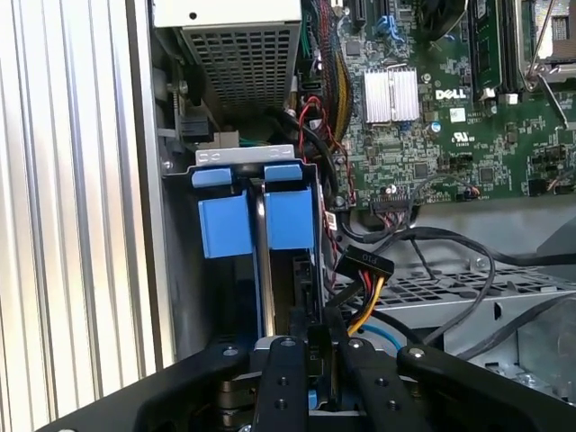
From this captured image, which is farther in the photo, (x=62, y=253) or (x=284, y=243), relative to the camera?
(x=62, y=253)

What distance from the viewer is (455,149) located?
1.001 ft

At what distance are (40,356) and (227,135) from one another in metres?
0.27

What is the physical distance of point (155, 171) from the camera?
0.15m

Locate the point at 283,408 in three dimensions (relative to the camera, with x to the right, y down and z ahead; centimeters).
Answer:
(-0.1, 4.2, 7.9)

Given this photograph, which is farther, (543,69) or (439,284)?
(543,69)

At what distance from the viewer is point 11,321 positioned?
313 millimetres

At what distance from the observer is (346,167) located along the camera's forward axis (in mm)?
300

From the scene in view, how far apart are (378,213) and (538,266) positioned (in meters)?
0.13

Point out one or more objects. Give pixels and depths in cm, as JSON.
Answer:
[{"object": "disk", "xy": [290, 271], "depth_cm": 17.0}, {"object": "motherboard", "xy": [432, 118], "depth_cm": 30.0}, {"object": "blue carrier brackets", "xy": [226, 226], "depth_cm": 16.1}]

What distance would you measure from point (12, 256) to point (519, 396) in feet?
1.23

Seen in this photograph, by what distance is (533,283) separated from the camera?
24.9 centimetres

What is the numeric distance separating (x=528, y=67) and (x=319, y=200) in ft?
0.88

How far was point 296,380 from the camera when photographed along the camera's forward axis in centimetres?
9.1

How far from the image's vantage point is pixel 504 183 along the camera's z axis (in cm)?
30.9

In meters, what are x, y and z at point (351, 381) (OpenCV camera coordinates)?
(0.017, 0.045, 0.099)

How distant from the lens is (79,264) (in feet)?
1.03
